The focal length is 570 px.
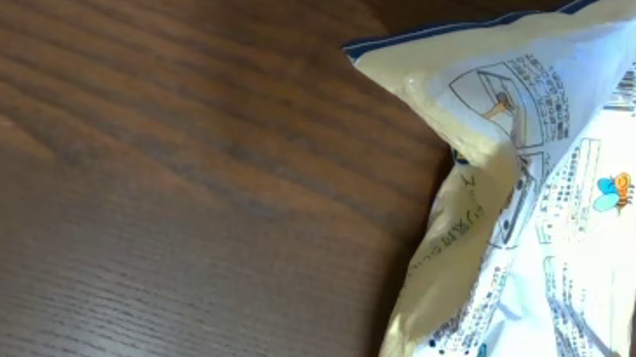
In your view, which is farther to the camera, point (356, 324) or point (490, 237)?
point (356, 324)

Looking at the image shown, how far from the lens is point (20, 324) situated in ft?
0.76

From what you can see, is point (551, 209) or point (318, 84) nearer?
point (551, 209)

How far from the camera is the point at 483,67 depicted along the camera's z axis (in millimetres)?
179

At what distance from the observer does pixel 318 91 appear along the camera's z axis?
24.9cm

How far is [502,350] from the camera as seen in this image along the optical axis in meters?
0.20

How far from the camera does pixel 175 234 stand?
0.790ft

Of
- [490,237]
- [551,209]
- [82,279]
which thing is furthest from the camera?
[82,279]

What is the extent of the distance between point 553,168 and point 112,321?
0.602 feet

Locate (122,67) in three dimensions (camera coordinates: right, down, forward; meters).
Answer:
(-0.083, -0.047, 0.237)

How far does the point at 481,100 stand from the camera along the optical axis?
0.580 feet

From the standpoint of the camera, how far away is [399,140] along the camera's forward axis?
0.25 meters

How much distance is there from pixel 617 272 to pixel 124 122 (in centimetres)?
20.9

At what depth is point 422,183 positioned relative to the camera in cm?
25.6

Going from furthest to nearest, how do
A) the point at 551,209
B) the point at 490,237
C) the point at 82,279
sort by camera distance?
the point at 82,279, the point at 551,209, the point at 490,237

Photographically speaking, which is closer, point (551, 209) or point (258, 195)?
point (551, 209)

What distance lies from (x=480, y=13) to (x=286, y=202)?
11.9 centimetres

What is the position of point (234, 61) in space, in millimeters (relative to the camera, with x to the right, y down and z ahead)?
(-36, -50, 243)

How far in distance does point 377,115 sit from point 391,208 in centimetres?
4.1

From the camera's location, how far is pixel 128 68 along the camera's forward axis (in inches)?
9.34

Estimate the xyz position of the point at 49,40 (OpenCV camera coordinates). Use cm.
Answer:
(-11.3, -5.8, 23.2)

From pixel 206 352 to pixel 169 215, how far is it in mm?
63

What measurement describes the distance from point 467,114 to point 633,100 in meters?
0.08
